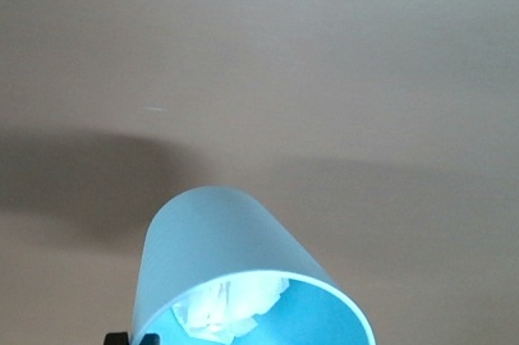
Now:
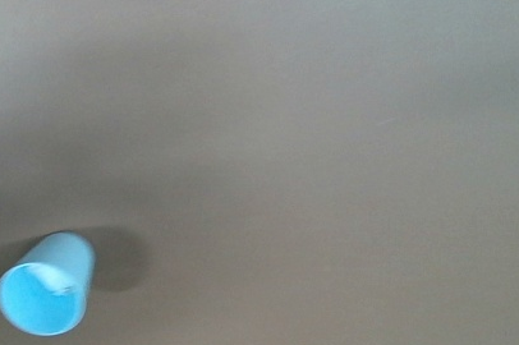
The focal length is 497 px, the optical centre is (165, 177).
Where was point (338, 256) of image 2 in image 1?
[30, 288]
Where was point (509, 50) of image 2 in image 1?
[357, 57]
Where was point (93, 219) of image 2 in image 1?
out of view
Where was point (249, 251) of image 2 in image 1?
out of view
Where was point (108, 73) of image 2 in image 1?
out of view
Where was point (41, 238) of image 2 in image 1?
out of view
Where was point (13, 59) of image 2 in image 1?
out of view
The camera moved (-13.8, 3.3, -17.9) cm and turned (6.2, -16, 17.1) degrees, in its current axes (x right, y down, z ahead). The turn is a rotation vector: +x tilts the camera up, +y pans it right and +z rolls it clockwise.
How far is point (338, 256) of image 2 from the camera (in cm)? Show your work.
Match in image 1: (30, 288)
Lens distortion: small
With the camera's turn undone = (30, 288) rotated by (-6.2, 16, -17.1) degrees = (215, 357)
Disparity in x = 215 - 338 = -123 px
Pixels from centre = 215 - 165 = 50 px
Depth = (focal length · move right - pixels from centre · move ahead) / disparity = (497 · (-13.8) - 50 · (-17.9)) / (-123) = (-6858.6 - (-895)) / (-123) = -5963.6 / (-123) = 48.5 cm
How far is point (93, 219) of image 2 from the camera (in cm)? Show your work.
Match in image 1: out of view, so can't triangulate
Depth by eye ≈ 49.3 cm
